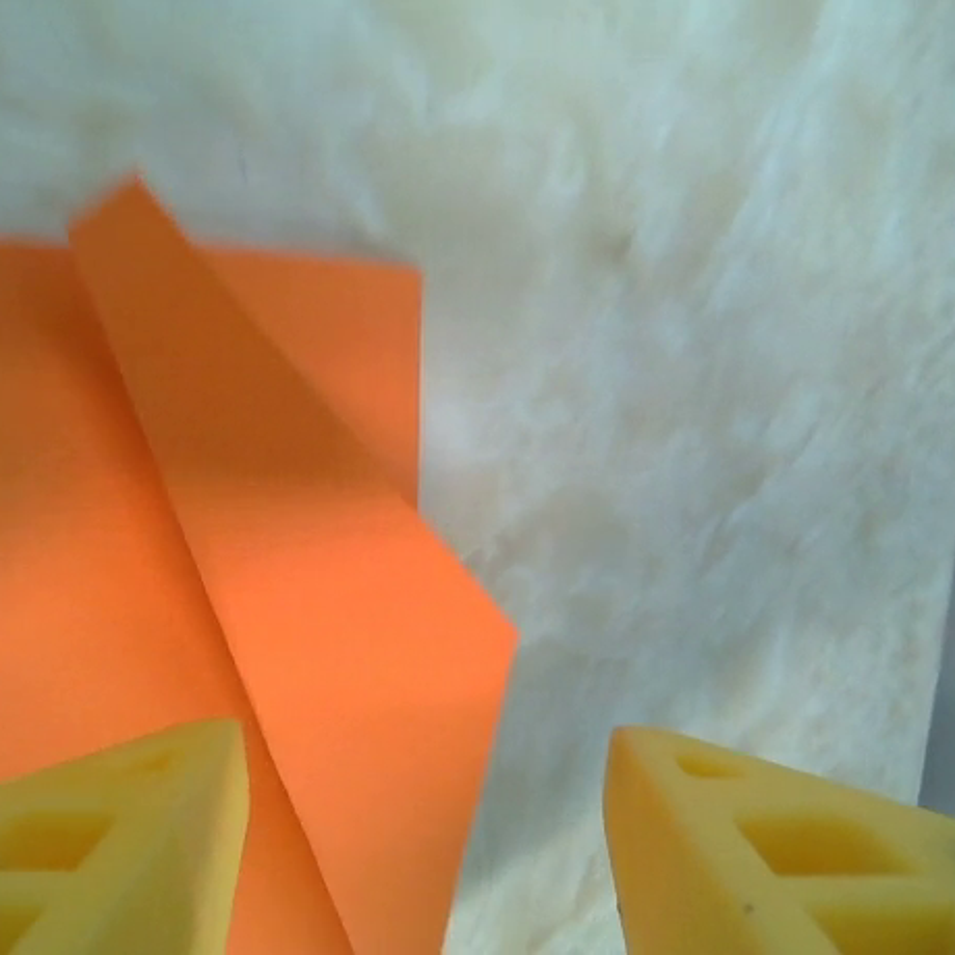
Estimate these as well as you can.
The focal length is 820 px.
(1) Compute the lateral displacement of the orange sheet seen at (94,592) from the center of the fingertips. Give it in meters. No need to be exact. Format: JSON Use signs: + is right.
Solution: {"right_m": -0.05}
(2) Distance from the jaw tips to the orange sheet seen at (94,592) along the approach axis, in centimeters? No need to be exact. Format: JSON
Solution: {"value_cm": 4}
